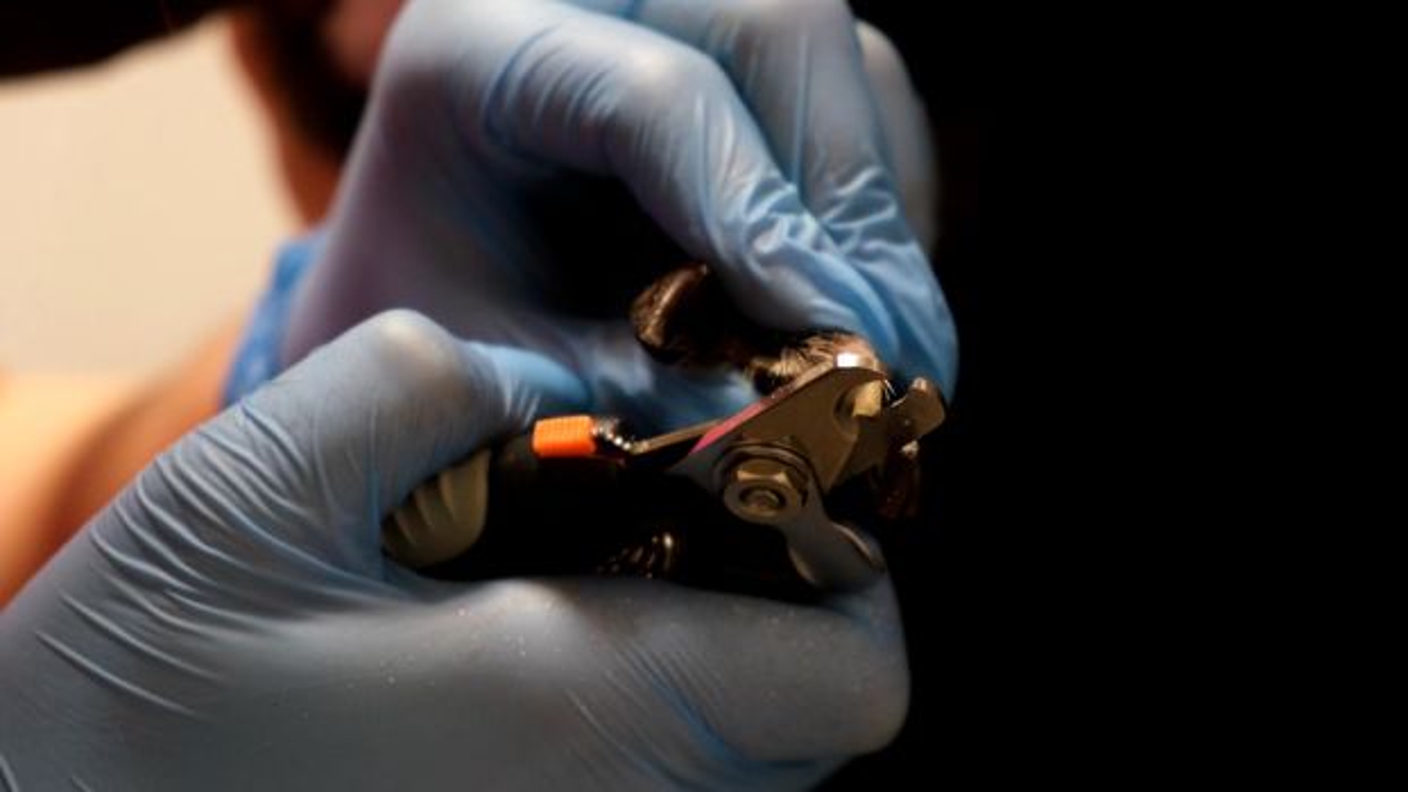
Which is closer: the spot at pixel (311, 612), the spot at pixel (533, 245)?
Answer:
The spot at pixel (311, 612).
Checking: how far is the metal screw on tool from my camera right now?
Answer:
29.0 centimeters.
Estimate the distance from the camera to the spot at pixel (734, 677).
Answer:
30.8 centimeters.
